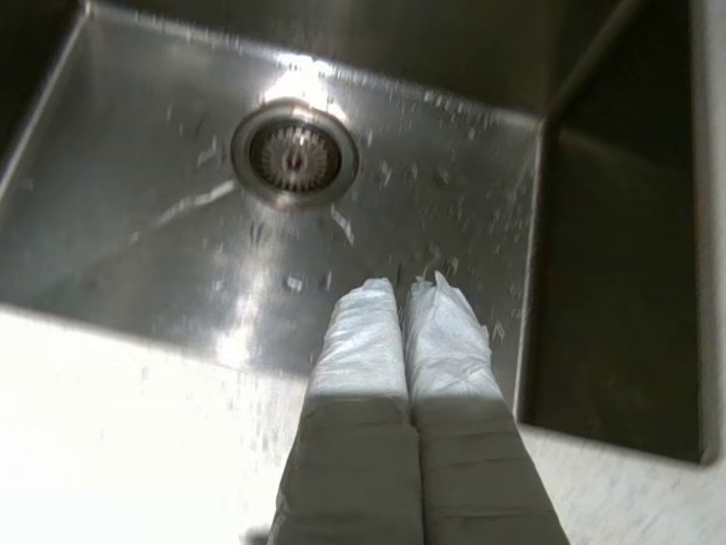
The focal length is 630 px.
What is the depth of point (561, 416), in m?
0.47
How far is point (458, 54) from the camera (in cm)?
60.4
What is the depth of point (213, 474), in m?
0.27
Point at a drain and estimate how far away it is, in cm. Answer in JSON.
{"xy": [296, 159], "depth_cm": 60.2}
